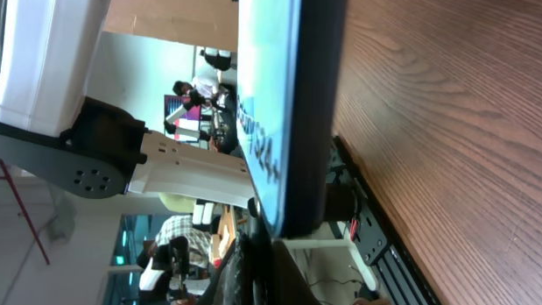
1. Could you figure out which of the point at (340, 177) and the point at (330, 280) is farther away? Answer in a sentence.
Looking at the point at (340, 177) and the point at (330, 280), the one further back is the point at (330, 280).
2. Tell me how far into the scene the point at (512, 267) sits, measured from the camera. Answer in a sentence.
The point at (512, 267) has a depth from the camera of 10.4 inches.
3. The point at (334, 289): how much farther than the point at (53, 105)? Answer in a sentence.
From the camera, the point at (334, 289) is more distant than the point at (53, 105) by 76.2 inches.
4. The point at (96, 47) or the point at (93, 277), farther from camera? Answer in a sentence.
Of the two, the point at (96, 47) and the point at (93, 277), the farther is the point at (93, 277).
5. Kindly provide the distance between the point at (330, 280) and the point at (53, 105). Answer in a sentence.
The 3D distance between the point at (330, 280) and the point at (53, 105) comes to 93.0 inches.
